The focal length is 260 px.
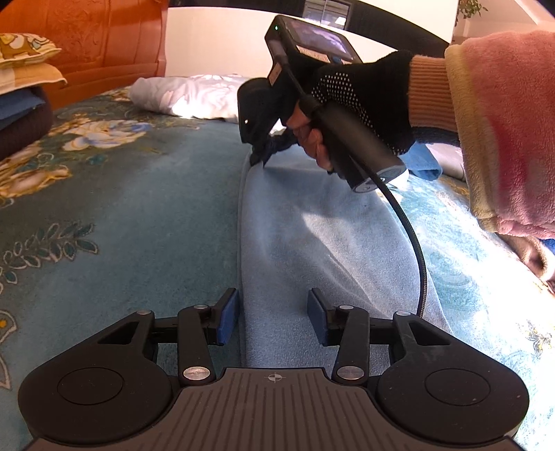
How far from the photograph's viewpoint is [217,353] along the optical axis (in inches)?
4.88

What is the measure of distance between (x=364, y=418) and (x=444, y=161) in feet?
2.500

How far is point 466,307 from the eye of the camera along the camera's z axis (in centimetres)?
18.9

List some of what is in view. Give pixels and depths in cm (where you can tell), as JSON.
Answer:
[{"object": "black glove", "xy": [360, 97], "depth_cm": 15.0}, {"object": "teal floral bed cover", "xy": [121, 215], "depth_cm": 20.9}, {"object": "black cable", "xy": [412, 239]}, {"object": "fluffy pink sleeve", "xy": [506, 132]}]

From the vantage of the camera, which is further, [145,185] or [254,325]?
[145,185]

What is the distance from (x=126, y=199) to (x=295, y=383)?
0.247m

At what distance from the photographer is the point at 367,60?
143.9 centimetres

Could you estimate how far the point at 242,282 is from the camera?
0.162 m

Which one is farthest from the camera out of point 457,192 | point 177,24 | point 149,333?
point 177,24

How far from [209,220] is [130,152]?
223 mm

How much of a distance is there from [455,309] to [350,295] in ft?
0.378

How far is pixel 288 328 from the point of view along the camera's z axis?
5.56 inches

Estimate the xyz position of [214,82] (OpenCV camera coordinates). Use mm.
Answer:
(-201, -518, 742)

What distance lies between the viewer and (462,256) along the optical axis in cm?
26.9

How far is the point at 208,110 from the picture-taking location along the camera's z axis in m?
0.529

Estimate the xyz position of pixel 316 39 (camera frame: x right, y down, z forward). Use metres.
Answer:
(0.036, -0.170, 0.172)

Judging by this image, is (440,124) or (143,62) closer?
(440,124)

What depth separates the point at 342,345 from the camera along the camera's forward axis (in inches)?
2.91
